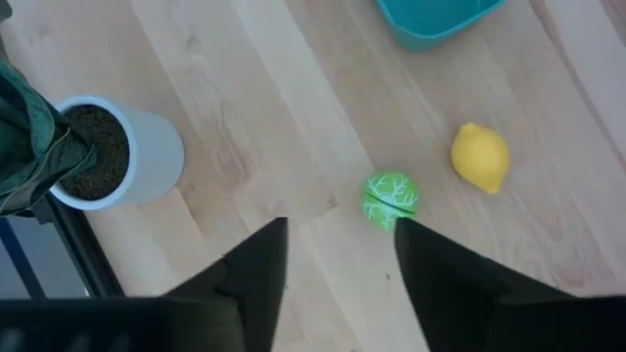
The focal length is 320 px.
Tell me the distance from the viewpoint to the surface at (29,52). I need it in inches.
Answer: 13.6 inches
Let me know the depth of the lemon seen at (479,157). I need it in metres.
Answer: 0.253 metres
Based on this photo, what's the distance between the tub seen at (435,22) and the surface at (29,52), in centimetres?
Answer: 42.9 centimetres
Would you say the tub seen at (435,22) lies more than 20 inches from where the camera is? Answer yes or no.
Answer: No
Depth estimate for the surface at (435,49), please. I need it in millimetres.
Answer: 289 millimetres
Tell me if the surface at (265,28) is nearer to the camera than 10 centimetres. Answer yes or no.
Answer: No
